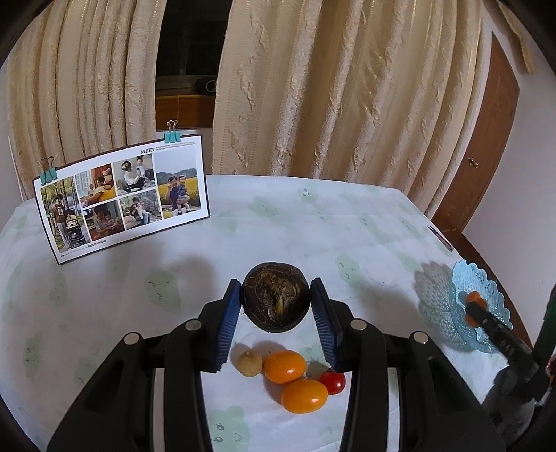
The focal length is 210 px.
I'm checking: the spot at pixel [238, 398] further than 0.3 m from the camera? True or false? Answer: false
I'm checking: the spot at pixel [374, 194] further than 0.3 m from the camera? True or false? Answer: true
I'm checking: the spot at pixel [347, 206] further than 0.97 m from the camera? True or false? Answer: false
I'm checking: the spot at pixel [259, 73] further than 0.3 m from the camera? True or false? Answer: true
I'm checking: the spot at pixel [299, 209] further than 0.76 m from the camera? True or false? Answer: false
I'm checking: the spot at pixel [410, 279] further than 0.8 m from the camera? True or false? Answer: false
